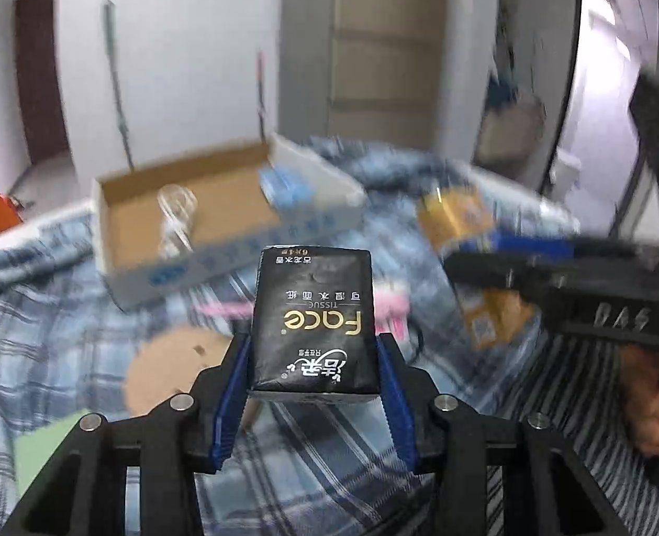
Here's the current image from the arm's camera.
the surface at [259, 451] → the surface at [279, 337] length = 0.08 metres
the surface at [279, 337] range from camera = 0.11 metres
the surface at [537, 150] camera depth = 2.00 metres
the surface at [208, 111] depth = 1.20 metres
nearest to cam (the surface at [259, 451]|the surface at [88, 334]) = The surface at [259, 451]
